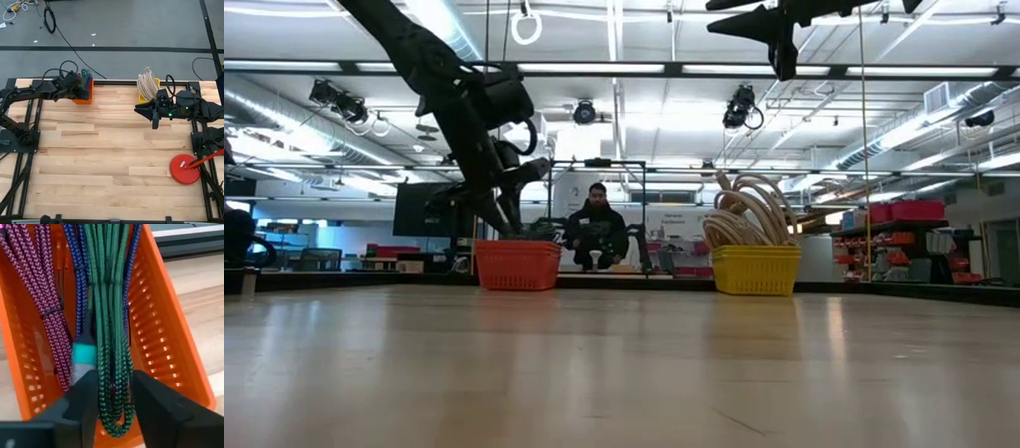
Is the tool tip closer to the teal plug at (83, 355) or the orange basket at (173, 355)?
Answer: teal plug
